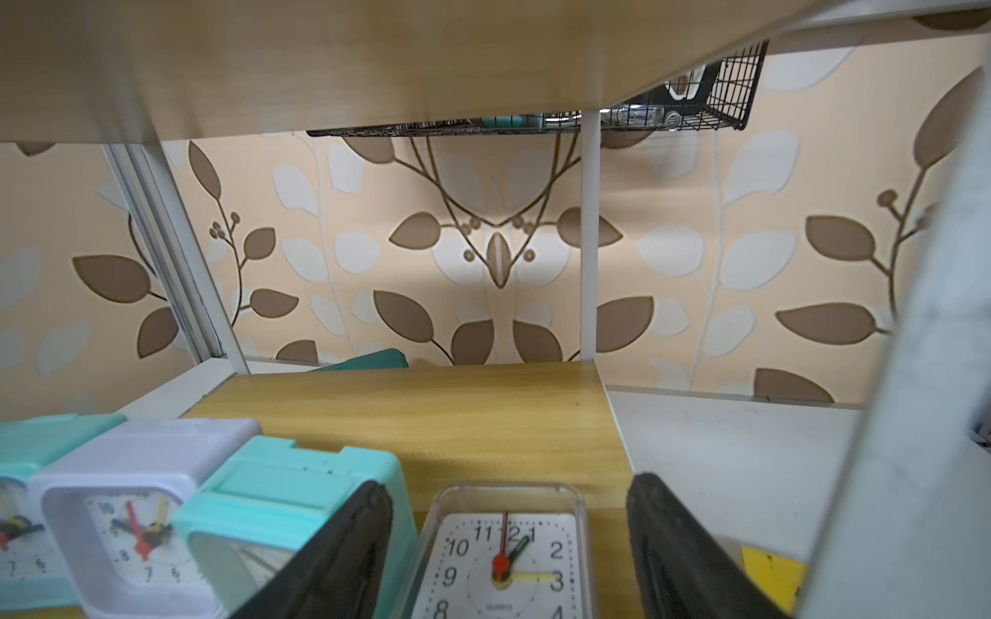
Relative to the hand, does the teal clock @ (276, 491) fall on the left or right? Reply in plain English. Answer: In the photo, the teal clock @ (276, 491) is found to the left of the gripper.
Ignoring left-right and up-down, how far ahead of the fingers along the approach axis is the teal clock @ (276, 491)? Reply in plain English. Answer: The forward distance from the fingertips along the tool axis to the teal clock @ (276, 491) is 0.5 cm.
